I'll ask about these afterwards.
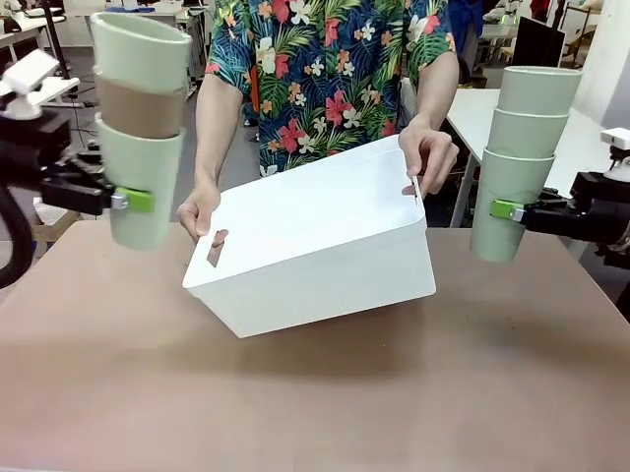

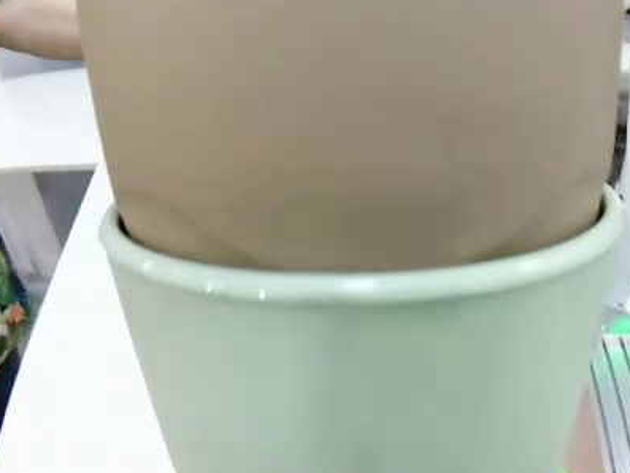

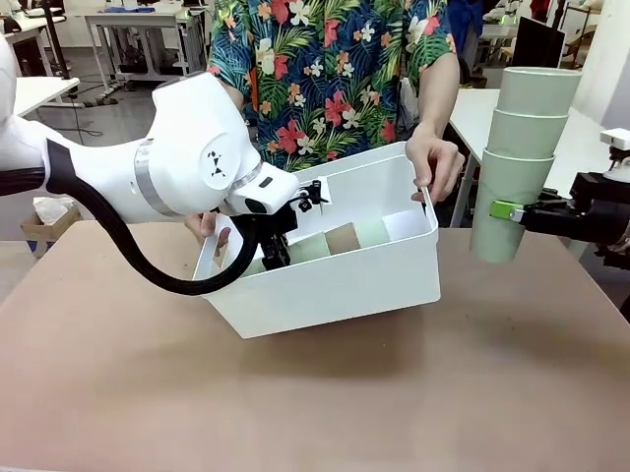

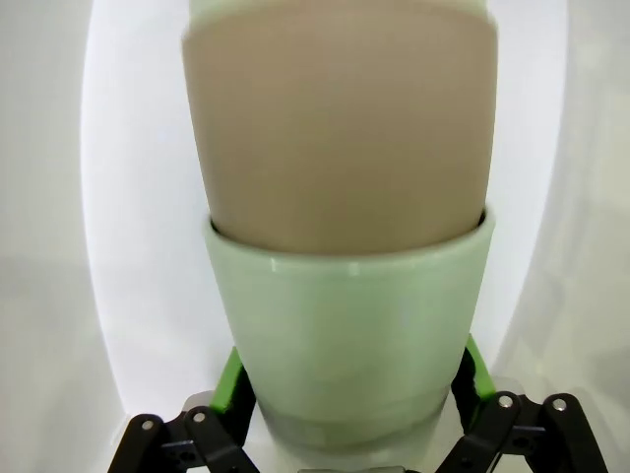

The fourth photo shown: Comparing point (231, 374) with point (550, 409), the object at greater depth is point (231, 374).
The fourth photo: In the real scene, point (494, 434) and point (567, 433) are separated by 2.2 centimeters, point to point.
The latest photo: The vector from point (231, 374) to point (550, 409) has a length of 10.1 centimeters.
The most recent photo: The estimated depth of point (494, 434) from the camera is 7.6 centimeters.
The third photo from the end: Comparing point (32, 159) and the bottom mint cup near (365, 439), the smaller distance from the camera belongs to the bottom mint cup near (365, 439).
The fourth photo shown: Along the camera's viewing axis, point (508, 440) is 8.3 centimeters out.
